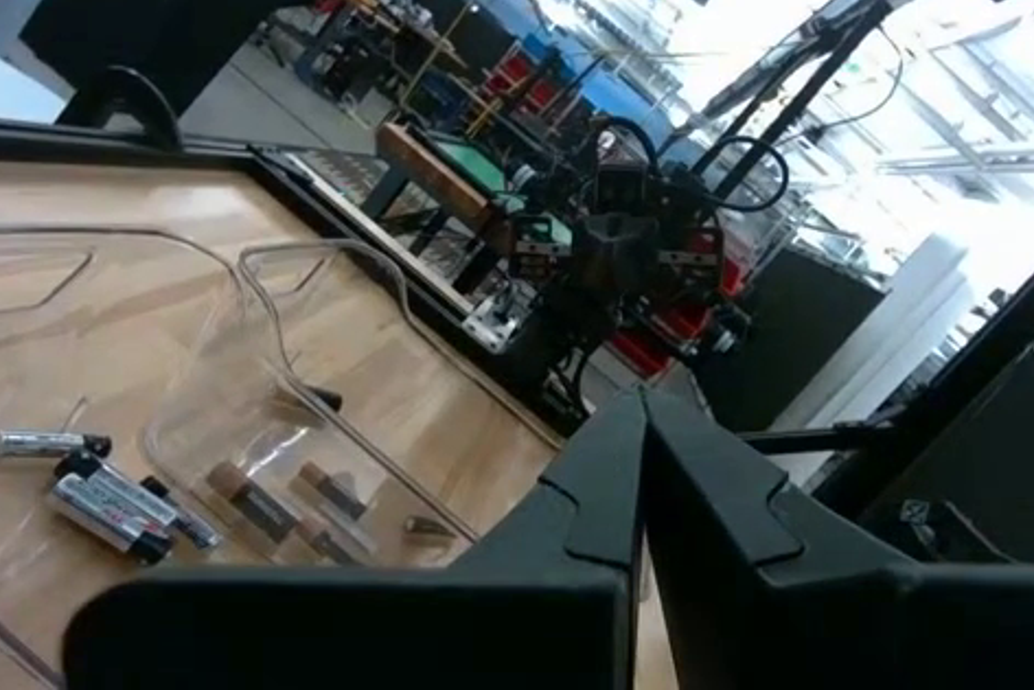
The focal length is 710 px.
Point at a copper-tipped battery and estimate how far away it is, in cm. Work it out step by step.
Location: (231, 483)
Edge pixels: (213, 469), (288, 533)
Size in the image = √((288 - 213)² + (533 - 469)²) = 99 px
Physical size ≈ 5.1 cm
Distance from the camera = focal length × physical size / size in the image = 710 × 5.1 / 99 = 36.6 cm
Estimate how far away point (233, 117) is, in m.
4.052
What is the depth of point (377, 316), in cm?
68.5
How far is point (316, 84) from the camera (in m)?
4.291
